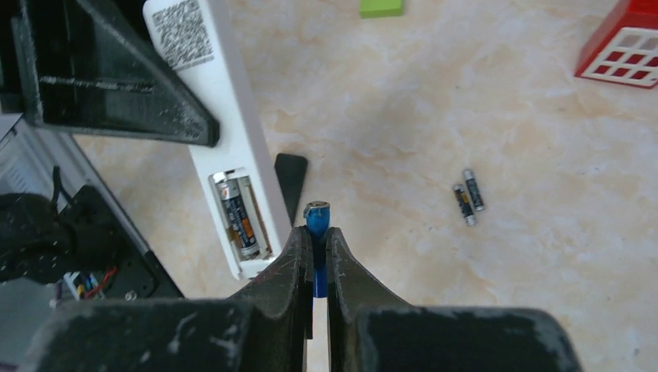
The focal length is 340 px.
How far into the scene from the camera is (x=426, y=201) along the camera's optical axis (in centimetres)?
35.0

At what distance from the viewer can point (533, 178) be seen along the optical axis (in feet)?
1.065

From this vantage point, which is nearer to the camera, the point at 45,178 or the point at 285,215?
the point at 285,215

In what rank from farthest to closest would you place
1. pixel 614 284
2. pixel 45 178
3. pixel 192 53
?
pixel 45 178 > pixel 614 284 > pixel 192 53

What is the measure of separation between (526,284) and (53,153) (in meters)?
0.669

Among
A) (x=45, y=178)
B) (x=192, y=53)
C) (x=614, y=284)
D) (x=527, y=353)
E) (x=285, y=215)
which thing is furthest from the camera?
(x=45, y=178)

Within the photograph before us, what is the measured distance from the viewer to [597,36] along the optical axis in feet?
0.963

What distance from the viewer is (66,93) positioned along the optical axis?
16.0 cm

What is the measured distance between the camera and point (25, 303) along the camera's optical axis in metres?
0.482

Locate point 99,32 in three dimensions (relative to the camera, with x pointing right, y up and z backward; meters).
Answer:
(-0.106, 0.071, -0.152)

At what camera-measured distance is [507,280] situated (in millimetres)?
316

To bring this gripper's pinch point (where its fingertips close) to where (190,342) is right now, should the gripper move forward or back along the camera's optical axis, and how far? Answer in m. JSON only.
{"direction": "back", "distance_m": 0.118}

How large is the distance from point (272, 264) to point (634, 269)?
345mm

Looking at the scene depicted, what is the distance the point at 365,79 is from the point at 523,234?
0.236 meters

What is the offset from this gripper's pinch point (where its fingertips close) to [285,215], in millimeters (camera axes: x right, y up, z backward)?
(-20, 6, -35)

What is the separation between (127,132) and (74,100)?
0.033 m

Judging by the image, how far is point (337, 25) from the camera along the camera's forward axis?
417mm

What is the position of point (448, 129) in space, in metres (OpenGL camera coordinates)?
(0.126, 0.062, -0.356)

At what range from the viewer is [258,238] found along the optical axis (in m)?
0.177

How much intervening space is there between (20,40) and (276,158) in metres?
0.262

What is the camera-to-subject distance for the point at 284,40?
43.6cm

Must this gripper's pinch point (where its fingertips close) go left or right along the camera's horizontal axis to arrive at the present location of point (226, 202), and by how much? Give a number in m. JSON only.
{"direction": "left", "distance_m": 0.050}

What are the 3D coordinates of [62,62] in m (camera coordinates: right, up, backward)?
(-0.126, 0.060, -0.157)

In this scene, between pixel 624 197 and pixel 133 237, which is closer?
pixel 624 197

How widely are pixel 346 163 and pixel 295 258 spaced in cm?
28.6

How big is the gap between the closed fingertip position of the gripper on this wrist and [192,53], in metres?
0.103
